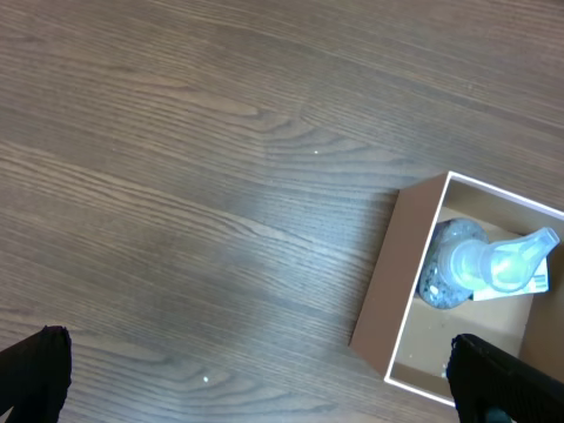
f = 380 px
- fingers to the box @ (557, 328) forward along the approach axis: 223 mm
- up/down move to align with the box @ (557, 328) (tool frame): down 202 mm
